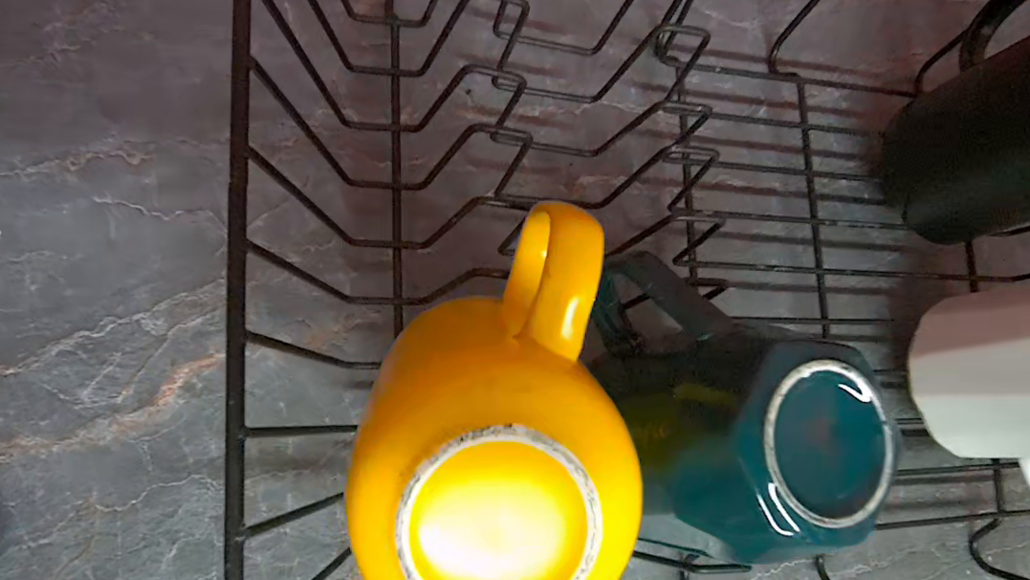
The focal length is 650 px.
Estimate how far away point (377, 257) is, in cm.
30.9
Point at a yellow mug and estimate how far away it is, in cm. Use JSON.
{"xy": [496, 467], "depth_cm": 15.2}
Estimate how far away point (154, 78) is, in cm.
29.3
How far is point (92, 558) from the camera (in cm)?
26.3
